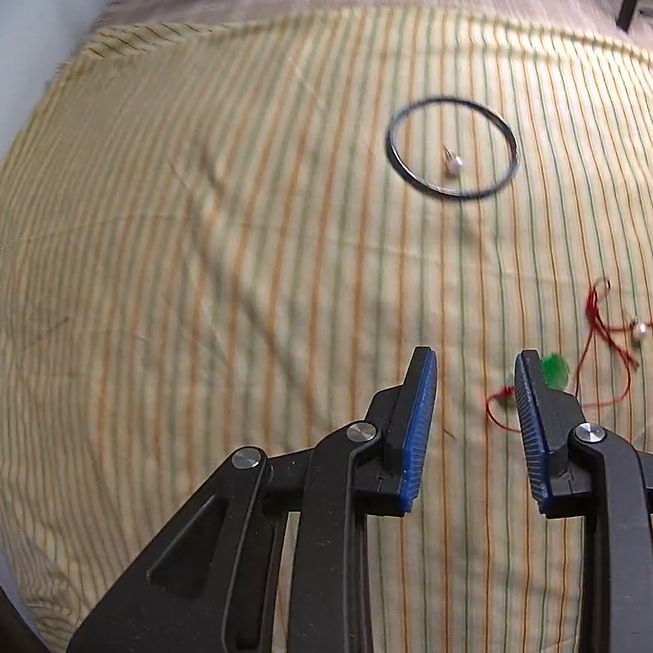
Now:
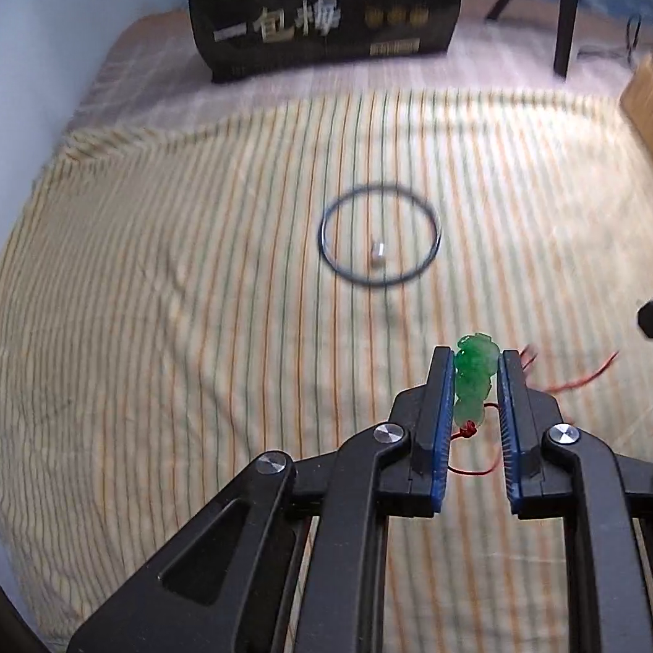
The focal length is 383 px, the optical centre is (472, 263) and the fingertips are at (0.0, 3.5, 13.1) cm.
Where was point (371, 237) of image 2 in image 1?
[446, 148]
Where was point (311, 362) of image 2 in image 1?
[375, 274]
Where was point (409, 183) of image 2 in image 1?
[485, 101]
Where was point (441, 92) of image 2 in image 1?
[514, 20]
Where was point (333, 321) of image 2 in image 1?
[402, 231]
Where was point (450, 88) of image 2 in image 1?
[522, 18]
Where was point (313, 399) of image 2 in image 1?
[373, 316]
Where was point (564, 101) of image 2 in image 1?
[631, 52]
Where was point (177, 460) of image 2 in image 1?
[197, 388]
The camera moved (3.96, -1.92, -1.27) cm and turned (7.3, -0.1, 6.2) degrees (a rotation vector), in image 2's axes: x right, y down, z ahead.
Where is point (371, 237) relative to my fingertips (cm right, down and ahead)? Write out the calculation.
In image 1: (446, 148)
Lens distortion: small
Corrected for the turn = (446, 148) rotated by (-7.3, 0.1, -6.2) degrees = (438, 203)
Parallax in x = 438 - 371 = 67 px
Pixels from centre = 438 - 472 = -34 px
Depth = (focal length × move right - pixels from centre × move ahead) / parallax = (383 × 3.96 - (-34) × (-1.27)) / 67 = (1516.68 - 43.18) / 67 = 1473.5 / 67 = 22.0 cm
Right of the camera ≈ -6.0 cm
Down from the camera ≈ -1.6 cm
From the fingertips = (right, down, depth) - fingertips = (-6.0, -1.6, 22.0) - (0.0, 3.5, 13.1) = (-6.0, -5.1, 8.9) cm
Between the fingers? no
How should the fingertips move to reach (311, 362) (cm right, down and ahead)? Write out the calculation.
In image 1: (375, 274)
Lens distortion: too large to triangulate
Estimated depth ≈ 17.3 cm
Right of the camera ≈ -8.0 cm
Down from the camera ≈ 4.9 cm
From the fingertips = (right, down, depth) - fingertips = (-8.0, 4.9, 17.3) - (0.0, 3.5, 13.1) = (-8.0, 1.4, 4.2) cm
Between the fingers? no
